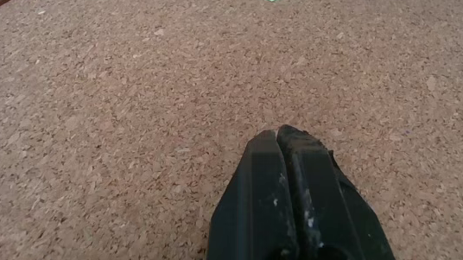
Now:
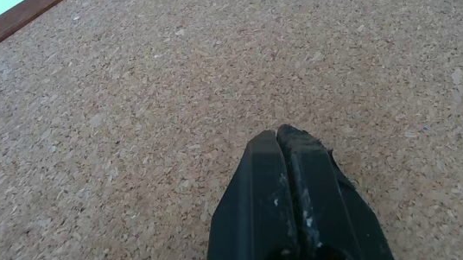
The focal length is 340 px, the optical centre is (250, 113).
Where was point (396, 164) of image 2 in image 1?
[384, 166]
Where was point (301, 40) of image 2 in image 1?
[285, 44]
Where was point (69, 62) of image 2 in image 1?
[36, 60]
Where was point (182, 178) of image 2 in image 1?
[173, 183]
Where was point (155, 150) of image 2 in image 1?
[141, 154]
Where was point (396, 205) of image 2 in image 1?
[388, 205]
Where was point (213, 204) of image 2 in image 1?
[209, 209]
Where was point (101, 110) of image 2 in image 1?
[77, 111]
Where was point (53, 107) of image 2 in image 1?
[21, 108]
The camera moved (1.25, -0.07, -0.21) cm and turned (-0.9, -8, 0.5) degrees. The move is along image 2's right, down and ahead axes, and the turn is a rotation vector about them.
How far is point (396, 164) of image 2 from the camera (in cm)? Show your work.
In image 1: (384, 166)
Lens distortion: small
With the camera's turn undone = (384, 166) rotated by (0.9, 8, -0.5) degrees = (443, 163)
Disparity in x = 443 − 396 = 47 px
Pixels from centre = 443 − 250 = 193 px
Depth = (focal length × move right − pixels from centre × move ahead) ÷ disparity = (340 × 1.25 − 193 × (-0.21)) ÷ 47 = (425 − (-40.53)) ÷ 47 = 465.53 ÷ 47 = 9.9 cm
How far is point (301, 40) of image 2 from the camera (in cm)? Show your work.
In image 1: (285, 44)
Lens distortion: small
With the camera's turn undone = (285, 44) rotated by (0.9, 8, -0.5) degrees = (334, 36)
Disparity in x = 334 − 301 = 33 px
Pixels from centre = 334 − 250 = 84 px
Depth = (focal length × move right − pixels from centre × move ahead) ÷ disparity = (340 × 1.25 − 84 × (-0.21)) ÷ 33 = (425 − (-17.64)) ÷ 33 = 442.64 ÷ 33 = 13.4 cm
